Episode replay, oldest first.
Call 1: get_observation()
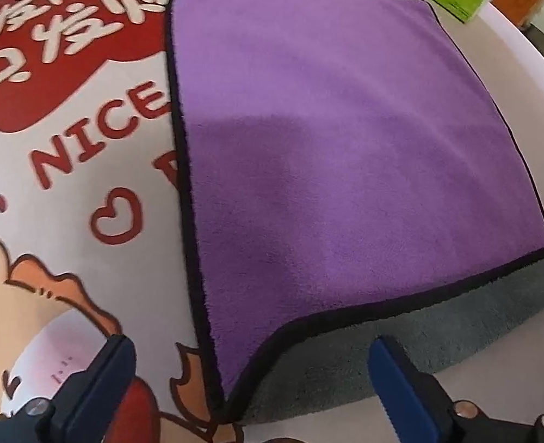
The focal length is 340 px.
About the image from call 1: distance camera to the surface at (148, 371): 5.3 inches
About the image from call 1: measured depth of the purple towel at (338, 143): 7.7 inches
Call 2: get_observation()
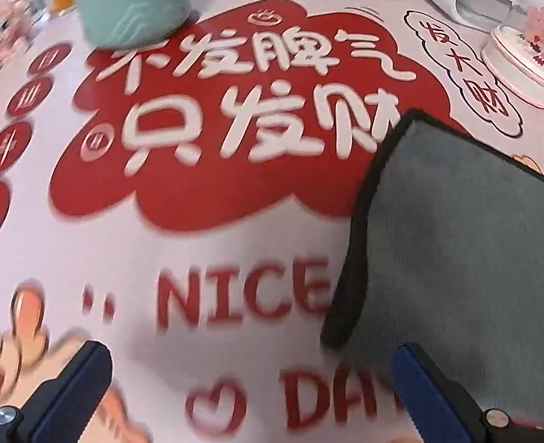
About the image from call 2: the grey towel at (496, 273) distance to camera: 6.6 inches
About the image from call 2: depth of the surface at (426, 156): 8.0 inches
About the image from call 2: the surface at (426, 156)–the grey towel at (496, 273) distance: 3.4 inches
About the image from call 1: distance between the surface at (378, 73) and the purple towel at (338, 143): 3.4 inches
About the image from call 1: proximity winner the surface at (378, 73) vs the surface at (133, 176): the surface at (133, 176)
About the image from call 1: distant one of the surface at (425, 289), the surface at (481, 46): the surface at (481, 46)
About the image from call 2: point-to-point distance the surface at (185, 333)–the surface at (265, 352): 1.6 inches
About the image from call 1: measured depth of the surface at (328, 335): 5.3 inches
